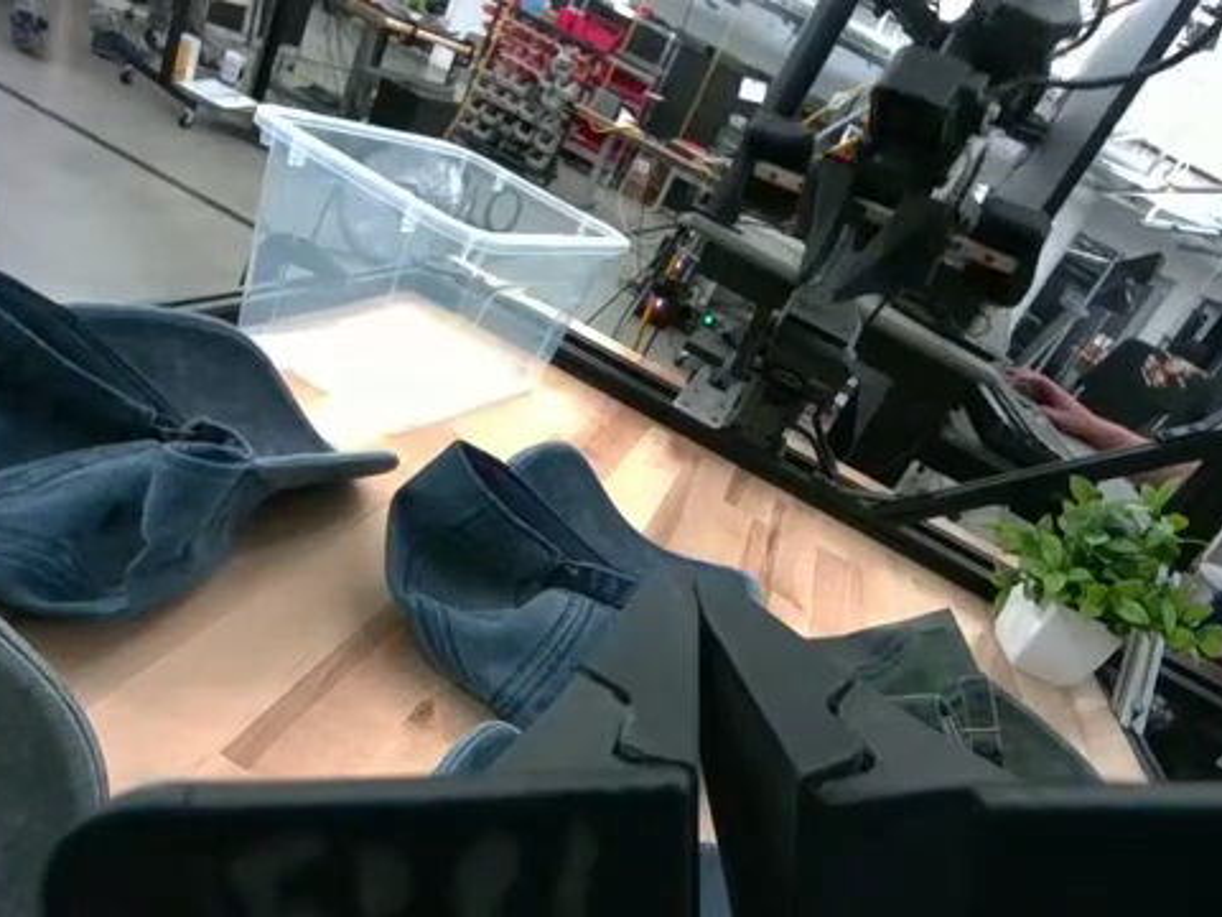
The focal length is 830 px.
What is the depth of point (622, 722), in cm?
6.7
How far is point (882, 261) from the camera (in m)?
0.457
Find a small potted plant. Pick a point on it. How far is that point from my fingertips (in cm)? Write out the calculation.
Where the fingertips would meet: pixel (702, 609), depth ≈ 11.0 cm
Small potted plant: pixel (1090, 587), depth ≈ 56.2 cm
Forward = object depth - fingertip depth = 56.2 - 11.0 = 45.2 cm
Right of the fingertips ≈ 30.9 cm
Down from the fingertips ≈ 6.5 cm
Total distance = sqrt(forward^2 + right^2 + down^2) = sqrt(45.2^2 + 30.9^2 + 6.5^2) = 55.1 cm
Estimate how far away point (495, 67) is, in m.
3.522
